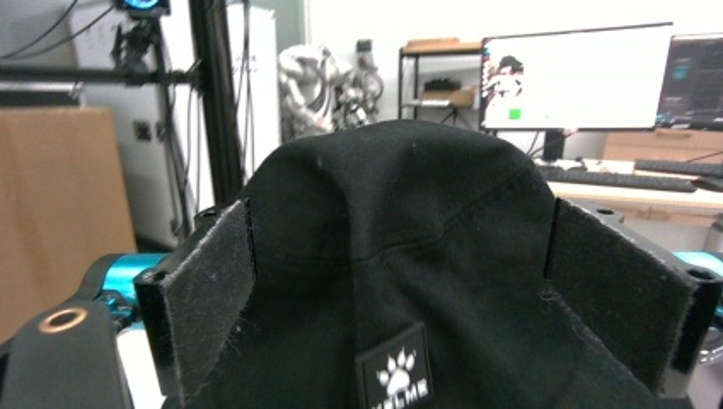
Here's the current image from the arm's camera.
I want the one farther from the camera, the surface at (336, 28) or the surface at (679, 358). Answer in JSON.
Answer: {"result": "surface at (336, 28)"}
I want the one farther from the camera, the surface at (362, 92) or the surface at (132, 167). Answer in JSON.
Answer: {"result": "surface at (362, 92)"}
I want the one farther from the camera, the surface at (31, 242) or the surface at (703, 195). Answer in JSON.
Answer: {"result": "surface at (31, 242)"}
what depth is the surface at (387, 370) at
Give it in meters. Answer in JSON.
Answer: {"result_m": 0.12}
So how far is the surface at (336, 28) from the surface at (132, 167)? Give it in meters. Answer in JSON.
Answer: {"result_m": 2.14}
